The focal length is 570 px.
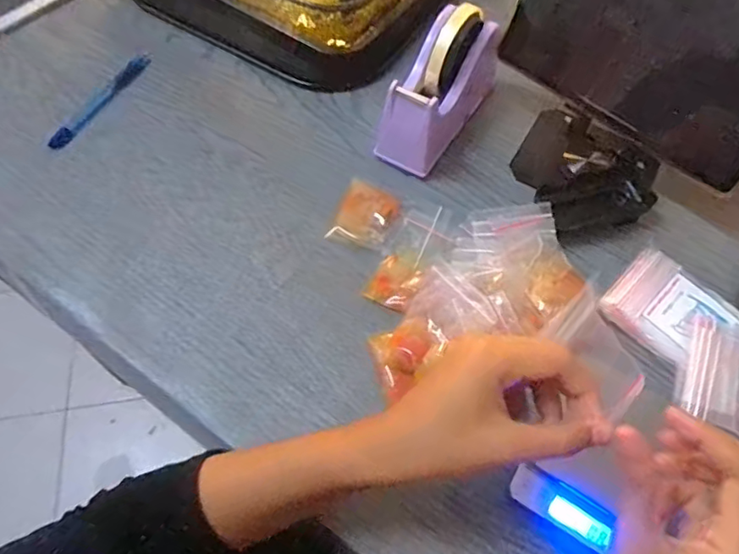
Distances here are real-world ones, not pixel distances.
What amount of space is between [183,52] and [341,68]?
17.4 centimetres

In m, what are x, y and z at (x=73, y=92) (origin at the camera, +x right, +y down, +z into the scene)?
(-0.298, -0.187, 0.594)

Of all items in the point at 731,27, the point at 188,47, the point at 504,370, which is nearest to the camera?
the point at 504,370

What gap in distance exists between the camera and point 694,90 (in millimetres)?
460

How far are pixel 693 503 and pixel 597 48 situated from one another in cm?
39.1

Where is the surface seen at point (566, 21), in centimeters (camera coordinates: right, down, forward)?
(17.9, -23.2, 49.6)

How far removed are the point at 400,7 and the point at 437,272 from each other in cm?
34.9

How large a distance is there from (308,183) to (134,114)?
191 millimetres

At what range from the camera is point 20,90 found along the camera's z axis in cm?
59.3

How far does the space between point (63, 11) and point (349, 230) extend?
1.448 feet

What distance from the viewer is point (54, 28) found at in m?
0.639

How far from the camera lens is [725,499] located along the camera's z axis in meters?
0.260

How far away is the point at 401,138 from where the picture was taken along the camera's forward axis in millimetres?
510

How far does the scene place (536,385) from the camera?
33.2 centimetres

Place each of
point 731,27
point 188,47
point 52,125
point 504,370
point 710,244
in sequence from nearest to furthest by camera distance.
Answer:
point 504,370
point 731,27
point 710,244
point 52,125
point 188,47

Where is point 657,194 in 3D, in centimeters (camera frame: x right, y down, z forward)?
(27.4, -7.8, 52.0)

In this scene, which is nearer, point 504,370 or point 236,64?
point 504,370

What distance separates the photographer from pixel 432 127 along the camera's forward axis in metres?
0.497

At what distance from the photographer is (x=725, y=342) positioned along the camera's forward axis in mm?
443

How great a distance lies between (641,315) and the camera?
1.501 feet

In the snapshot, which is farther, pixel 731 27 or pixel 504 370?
pixel 731 27

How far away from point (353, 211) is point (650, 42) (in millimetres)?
297
